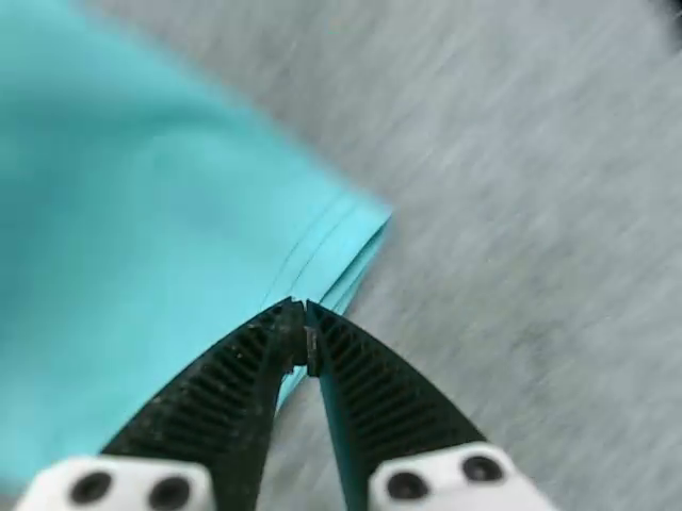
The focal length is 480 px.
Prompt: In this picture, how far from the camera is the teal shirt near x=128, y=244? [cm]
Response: 19.4 cm

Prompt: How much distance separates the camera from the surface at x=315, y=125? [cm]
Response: 21.0 cm

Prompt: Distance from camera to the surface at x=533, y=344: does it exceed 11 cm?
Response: Yes

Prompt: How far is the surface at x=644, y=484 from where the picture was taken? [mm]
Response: 279 mm

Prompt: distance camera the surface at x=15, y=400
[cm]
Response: 18.9 cm

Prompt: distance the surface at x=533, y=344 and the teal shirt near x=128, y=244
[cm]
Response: 19.9 cm

